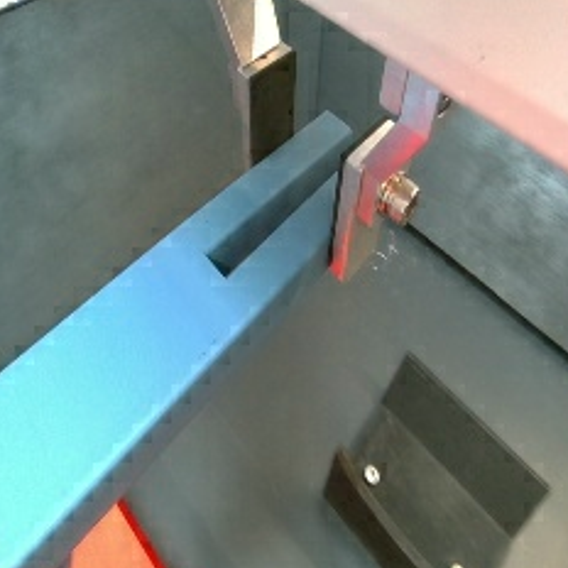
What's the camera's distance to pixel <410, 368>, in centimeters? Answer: ~31.3 cm
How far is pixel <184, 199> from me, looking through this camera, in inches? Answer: ~15.1 in
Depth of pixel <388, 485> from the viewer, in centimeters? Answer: ~29.5 cm
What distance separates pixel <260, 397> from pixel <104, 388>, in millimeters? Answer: ~245 mm
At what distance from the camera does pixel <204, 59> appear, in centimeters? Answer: ~38.8 cm
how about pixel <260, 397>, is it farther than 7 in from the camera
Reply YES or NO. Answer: YES
